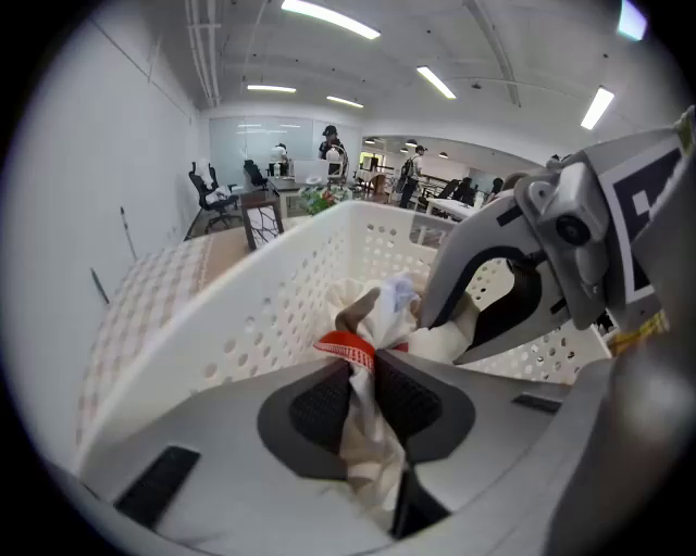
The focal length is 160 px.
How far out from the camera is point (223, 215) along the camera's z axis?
2.313 m

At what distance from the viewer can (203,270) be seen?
0.387m

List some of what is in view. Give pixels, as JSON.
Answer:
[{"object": "white cloth", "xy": [384, 314]}]

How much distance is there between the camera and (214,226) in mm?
2307

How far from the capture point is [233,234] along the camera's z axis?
1.866 feet

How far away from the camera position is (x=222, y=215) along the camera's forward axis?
2.302 meters

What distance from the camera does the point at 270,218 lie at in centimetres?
48.9

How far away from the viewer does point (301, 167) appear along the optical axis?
1594mm

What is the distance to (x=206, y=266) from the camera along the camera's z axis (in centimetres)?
40.3
